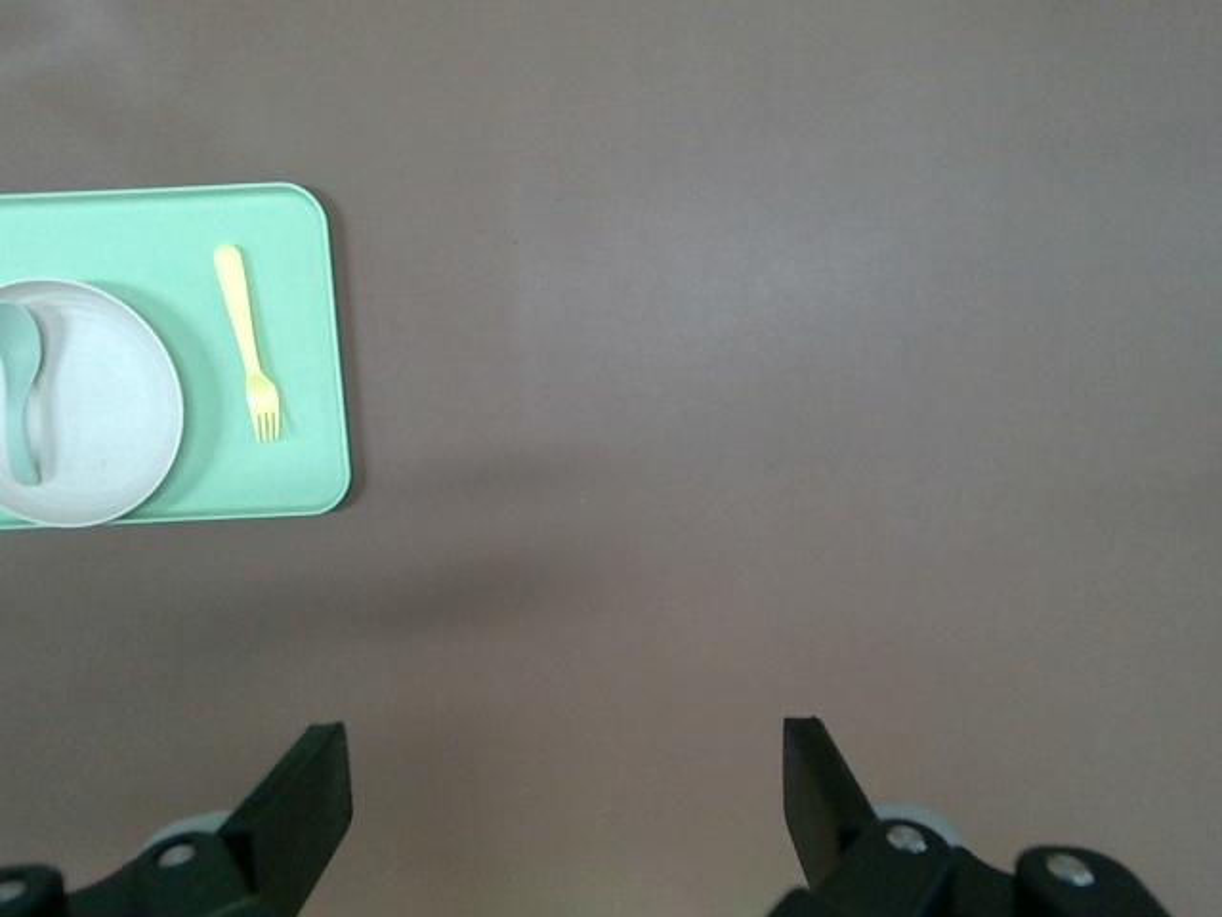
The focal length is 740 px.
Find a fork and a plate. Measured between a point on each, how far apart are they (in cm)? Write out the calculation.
Fork: at (251, 342), depth ~ 59.5 cm
Plate: at (96, 409), depth ~ 60.2 cm
Offset across the image ~ 14.2 cm
Depth offset = 60.2 - 59.5 = 0.7 cm
Straight-line distance = sqrt(offset across the image**2 + depth offset**2) = sqrt(14.2**2 + 0.7**2) = 14.2 cm
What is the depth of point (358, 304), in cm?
59.5
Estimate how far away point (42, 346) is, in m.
0.594
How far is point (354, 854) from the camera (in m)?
0.662
